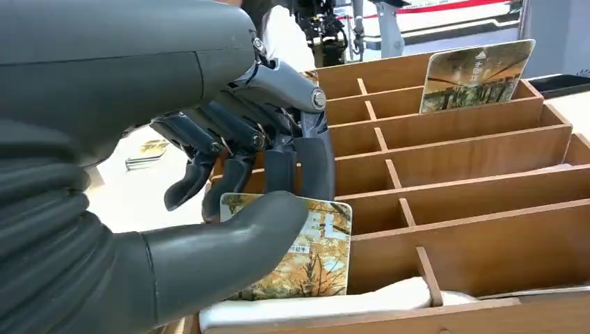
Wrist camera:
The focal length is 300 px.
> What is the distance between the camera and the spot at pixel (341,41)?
Looks like 191.6 cm.
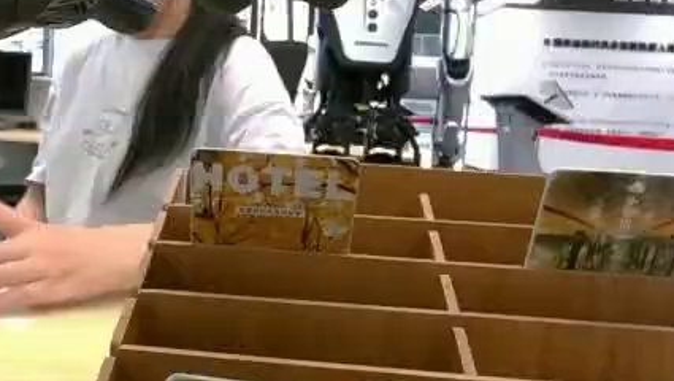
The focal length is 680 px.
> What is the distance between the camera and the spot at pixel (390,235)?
Looks like 25.4 cm.
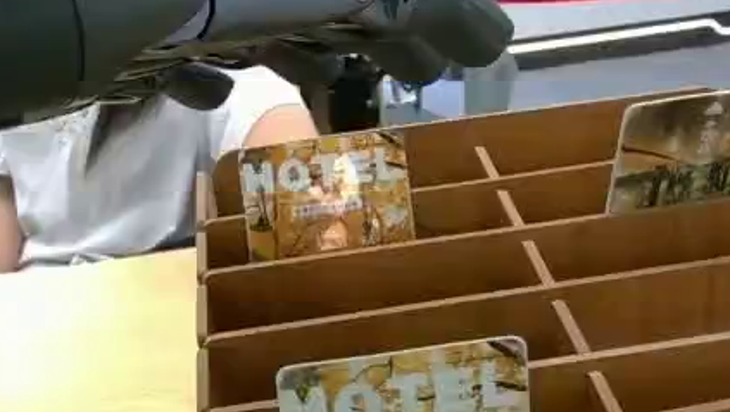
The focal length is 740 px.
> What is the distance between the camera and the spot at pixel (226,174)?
Looks like 25.4 cm.
